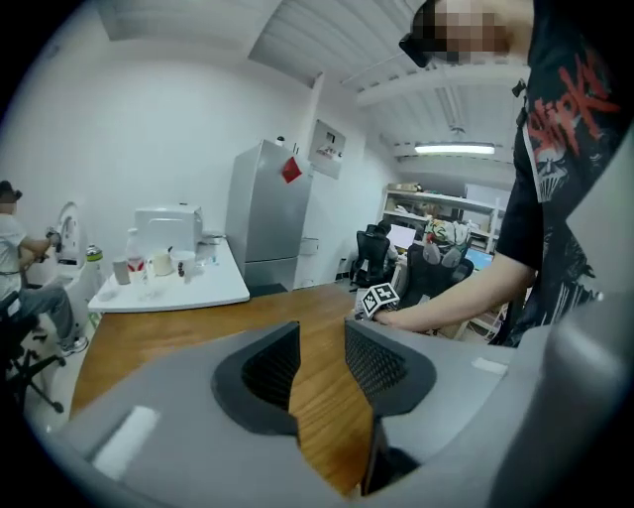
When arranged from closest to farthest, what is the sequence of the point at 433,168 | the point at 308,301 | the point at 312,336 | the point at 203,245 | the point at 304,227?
the point at 312,336, the point at 308,301, the point at 203,245, the point at 304,227, the point at 433,168

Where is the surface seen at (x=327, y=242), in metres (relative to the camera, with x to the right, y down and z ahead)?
(0.127, -0.128, 2.074)

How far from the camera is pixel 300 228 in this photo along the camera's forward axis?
1.315 metres

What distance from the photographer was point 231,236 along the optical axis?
46.66 inches

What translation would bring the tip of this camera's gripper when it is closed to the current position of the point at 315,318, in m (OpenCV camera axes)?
(-0.018, 0.192, 0.408)

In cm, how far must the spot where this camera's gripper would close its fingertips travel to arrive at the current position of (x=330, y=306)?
54.5

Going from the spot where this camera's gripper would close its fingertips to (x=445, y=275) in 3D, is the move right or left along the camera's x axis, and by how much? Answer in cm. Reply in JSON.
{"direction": "right", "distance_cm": 95.8}

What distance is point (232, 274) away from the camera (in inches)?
25.34

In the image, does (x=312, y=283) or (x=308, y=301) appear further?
(x=312, y=283)

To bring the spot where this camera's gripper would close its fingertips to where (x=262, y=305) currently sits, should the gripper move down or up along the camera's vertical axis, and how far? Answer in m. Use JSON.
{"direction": "down", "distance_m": 0.149}

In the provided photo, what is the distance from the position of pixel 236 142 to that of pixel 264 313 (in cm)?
149.0

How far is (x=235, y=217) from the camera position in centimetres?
110.6

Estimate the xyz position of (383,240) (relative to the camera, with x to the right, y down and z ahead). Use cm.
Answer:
(82.2, -14.0, 178.8)

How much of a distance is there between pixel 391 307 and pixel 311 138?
1780mm

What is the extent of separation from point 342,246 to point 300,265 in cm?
78.1

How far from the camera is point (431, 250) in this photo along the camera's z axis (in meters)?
0.898

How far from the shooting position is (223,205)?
4.077ft

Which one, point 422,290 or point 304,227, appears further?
point 304,227

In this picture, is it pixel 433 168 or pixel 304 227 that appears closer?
pixel 304 227

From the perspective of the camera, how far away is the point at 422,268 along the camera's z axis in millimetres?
1077

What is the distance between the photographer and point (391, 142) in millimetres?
2607

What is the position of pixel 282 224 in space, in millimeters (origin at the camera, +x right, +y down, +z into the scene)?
(-281, -214, 1156)

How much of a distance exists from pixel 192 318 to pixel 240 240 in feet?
2.541

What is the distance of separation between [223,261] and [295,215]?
684 mm

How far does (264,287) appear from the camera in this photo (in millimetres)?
1158

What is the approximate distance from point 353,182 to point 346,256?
1.178 meters

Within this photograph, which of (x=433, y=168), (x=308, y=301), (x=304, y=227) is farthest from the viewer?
(x=433, y=168)
